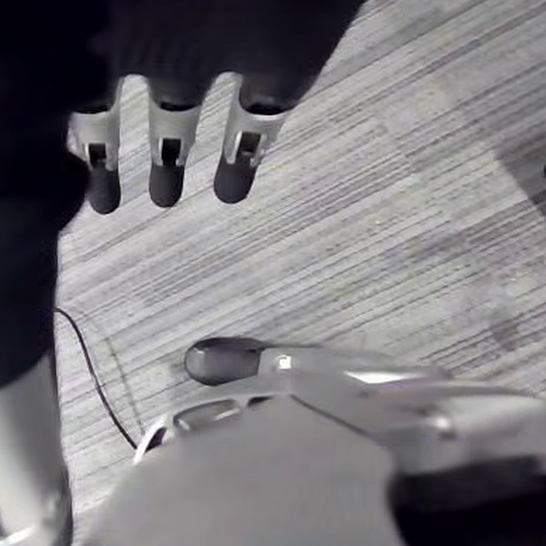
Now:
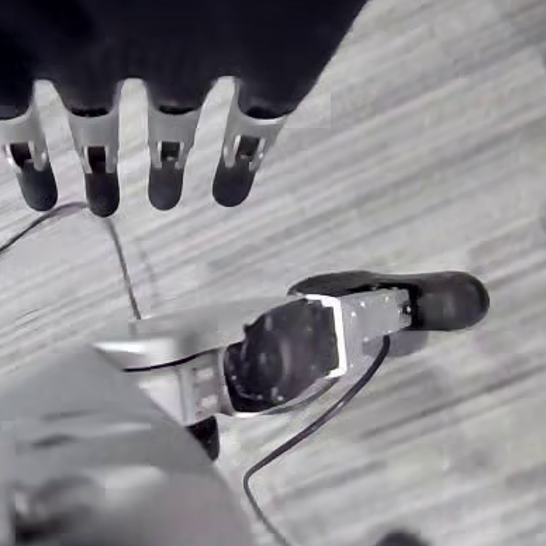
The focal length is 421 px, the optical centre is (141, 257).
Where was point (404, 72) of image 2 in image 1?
[354, 169]
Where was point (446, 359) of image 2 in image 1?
hidden
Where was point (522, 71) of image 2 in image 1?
[475, 164]
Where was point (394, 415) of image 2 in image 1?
hidden
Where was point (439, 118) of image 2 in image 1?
[390, 217]
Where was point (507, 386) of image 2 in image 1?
hidden
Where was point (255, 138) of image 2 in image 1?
on the gripper
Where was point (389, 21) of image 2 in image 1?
[338, 116]
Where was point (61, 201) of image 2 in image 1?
hidden
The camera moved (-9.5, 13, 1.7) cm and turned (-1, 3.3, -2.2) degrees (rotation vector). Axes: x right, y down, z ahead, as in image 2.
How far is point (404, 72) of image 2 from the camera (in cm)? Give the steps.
Same point in image 1: (354, 169)
Lens distortion: small
Corrected for the turn = (354, 169) rotated by (1, -3.3, 2.2) degrees = (328, 171)
Shift in y = 171 - 72 = 99 px
Pixels from centre = 171 - 257 = -86 px
Depth = (focal length × move down - pixels from centre × move ahead) / shift = (421 × 13 - (-86) × 1.7) / 99 = (5473 - (-146.2)) / 99 = 5619.2 / 99 = 56.8 cm
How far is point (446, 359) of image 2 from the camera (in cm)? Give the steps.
Same point in image 1: hidden, so can't triangulate
Depth by eye ≈ 49.7 cm
